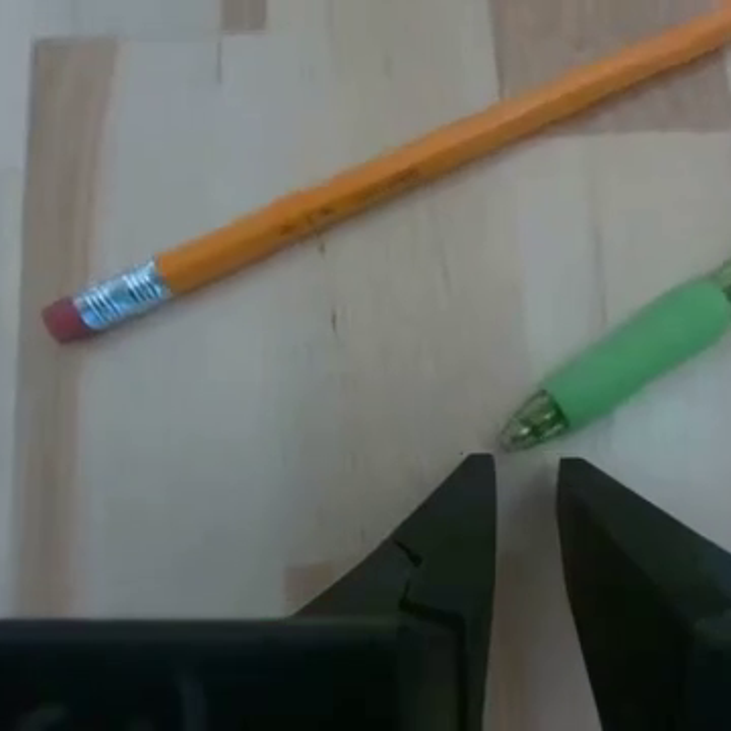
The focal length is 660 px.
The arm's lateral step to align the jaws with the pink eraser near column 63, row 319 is 8 cm to the left.
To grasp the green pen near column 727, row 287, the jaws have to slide right.
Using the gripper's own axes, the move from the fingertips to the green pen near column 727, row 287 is 3 cm to the right, 3 cm up and 2 cm forward.
